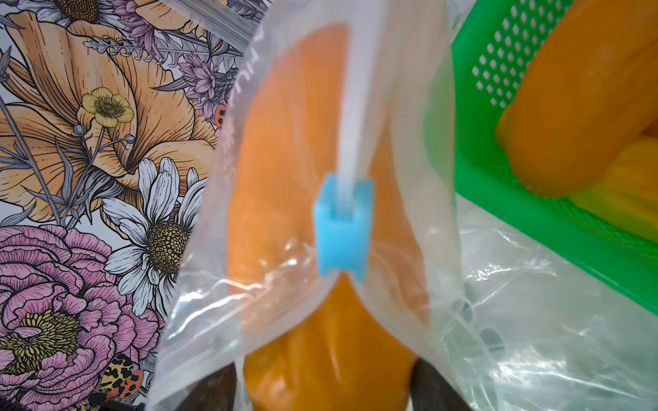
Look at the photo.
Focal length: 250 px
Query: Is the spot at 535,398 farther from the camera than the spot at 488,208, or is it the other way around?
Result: the spot at 535,398
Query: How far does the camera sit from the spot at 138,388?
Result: about 47.9 cm
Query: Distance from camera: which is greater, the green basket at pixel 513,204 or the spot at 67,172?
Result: the spot at 67,172
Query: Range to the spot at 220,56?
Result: about 53.4 cm
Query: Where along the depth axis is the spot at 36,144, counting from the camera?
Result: about 36.9 cm
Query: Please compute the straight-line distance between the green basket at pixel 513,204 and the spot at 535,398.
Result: about 15.9 cm
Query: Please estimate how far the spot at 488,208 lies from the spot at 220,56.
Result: about 57.8 cm
